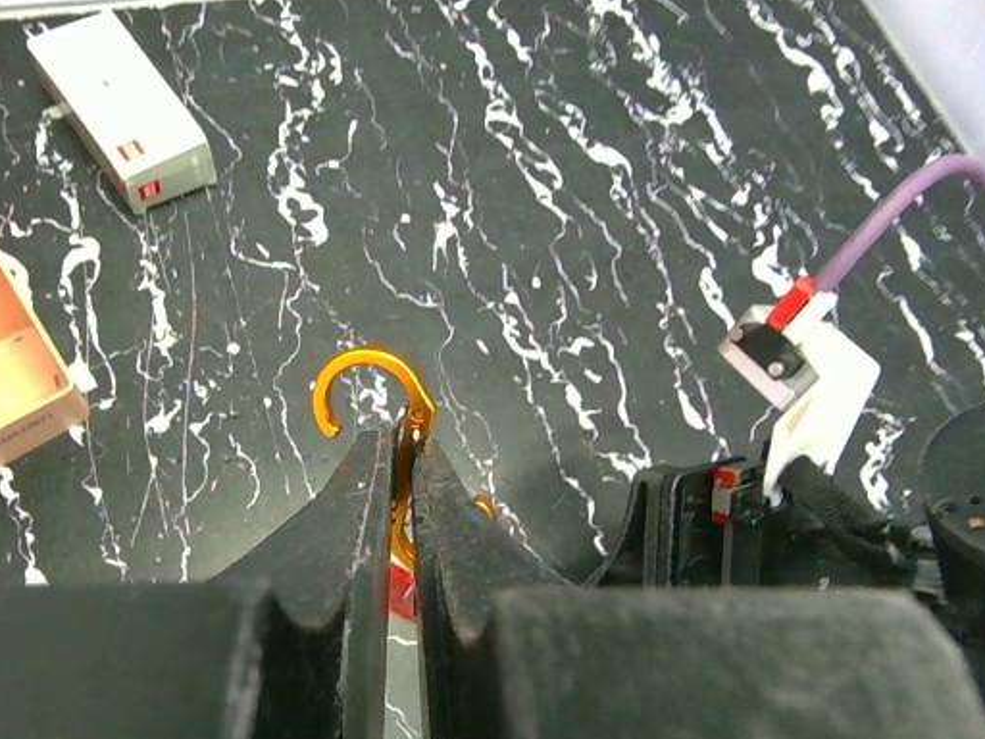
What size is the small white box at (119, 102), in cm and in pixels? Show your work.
Physical size: about 12.0 cm
Opposite edges: (67, 25), (182, 193)
Size in the image = sqrt((182 - 67)^2 + (193 - 25)^2) = 204 px
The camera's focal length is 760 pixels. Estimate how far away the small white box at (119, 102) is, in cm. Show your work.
Depth = focal length * physical size / size in the image = 760 * 12.0 / 204 = 44.7 cm
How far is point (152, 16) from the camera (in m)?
0.49
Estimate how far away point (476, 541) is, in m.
0.09
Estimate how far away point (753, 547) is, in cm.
26.2
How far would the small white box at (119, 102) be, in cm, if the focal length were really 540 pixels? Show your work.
Depth = focal length * physical size / size in the image = 540 * 12.0 / 204 = 31.8 cm
